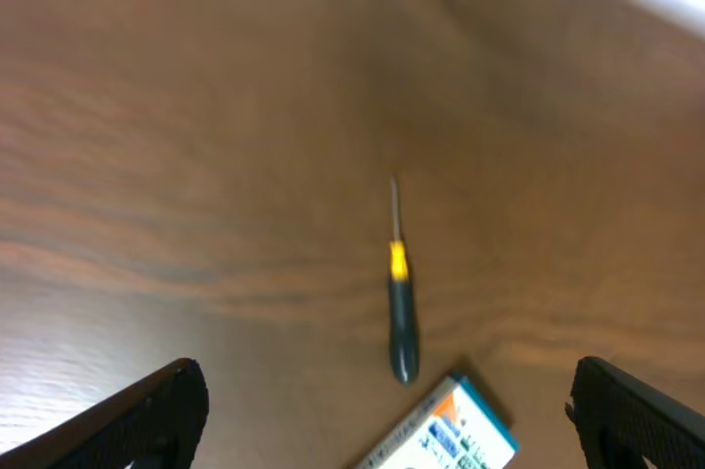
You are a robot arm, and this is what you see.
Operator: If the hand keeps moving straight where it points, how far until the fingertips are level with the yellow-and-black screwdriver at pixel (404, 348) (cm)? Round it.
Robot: 18
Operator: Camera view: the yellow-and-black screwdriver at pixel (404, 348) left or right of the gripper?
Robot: right
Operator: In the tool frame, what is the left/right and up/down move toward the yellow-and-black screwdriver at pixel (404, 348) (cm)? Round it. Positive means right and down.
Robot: (2, 13)
